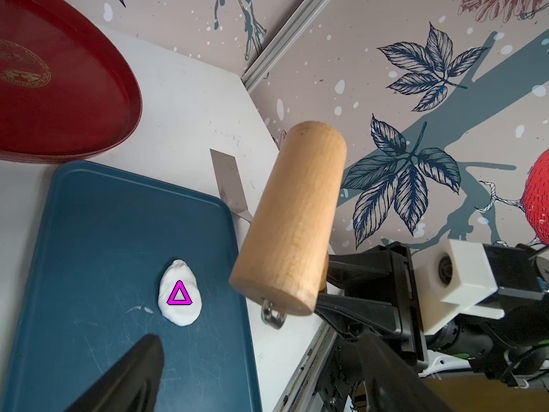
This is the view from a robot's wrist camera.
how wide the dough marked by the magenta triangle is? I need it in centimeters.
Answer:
5.1
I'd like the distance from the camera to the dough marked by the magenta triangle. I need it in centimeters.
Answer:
31.7
